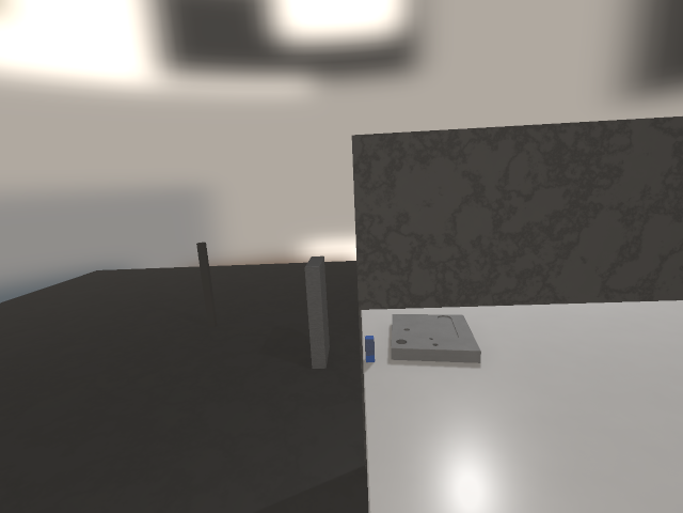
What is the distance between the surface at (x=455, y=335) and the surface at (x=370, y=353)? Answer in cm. 19.8 cm
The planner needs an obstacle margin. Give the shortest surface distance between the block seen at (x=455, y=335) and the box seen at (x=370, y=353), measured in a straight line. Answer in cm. 3.4 cm
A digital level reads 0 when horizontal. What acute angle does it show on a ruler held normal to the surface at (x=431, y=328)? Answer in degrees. 90°
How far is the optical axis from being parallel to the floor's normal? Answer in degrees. 78°
